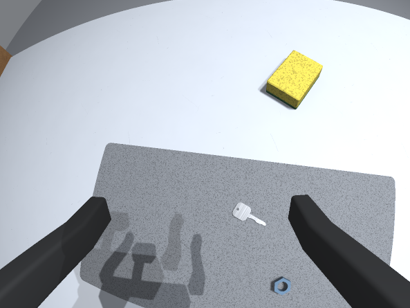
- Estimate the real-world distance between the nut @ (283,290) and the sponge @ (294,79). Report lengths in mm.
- Roughly 365 mm in a straight line.
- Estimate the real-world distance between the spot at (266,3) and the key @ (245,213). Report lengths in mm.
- Roughly 553 mm in a straight line.
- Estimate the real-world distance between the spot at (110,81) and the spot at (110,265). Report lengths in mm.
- Roughly 423 mm in a straight line.
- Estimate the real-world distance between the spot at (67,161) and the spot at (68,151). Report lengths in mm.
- Roughly 27 mm in a straight line.
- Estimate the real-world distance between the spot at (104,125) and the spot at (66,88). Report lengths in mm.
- Roughly 241 mm in a straight line.
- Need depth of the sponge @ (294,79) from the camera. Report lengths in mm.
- About 368 mm.
